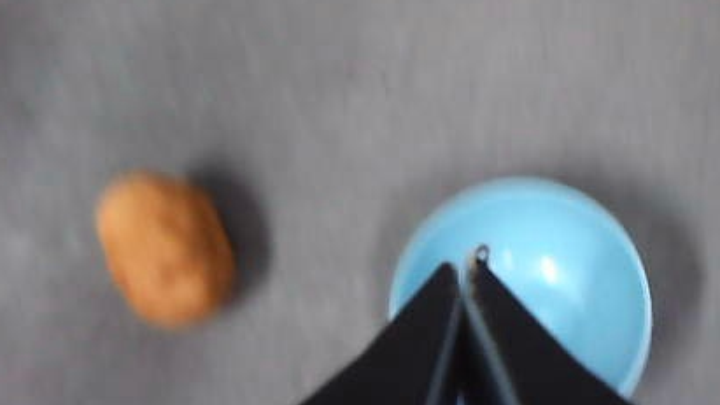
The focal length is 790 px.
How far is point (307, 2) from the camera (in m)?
0.524
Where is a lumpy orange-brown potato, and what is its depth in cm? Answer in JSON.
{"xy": [169, 253], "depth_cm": 42.1}
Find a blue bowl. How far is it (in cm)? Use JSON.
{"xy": [563, 253], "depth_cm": 39.1}
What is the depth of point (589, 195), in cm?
42.4
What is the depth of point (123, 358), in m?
0.468
